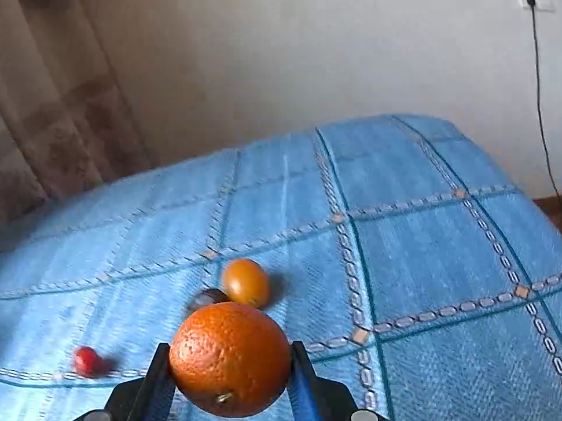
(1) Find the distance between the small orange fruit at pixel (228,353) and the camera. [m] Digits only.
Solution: 0.098
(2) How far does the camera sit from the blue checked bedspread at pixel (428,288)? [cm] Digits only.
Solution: 22.4
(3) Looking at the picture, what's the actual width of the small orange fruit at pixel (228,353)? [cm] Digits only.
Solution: 3.6
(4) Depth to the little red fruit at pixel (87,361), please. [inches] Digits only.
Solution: 10.2
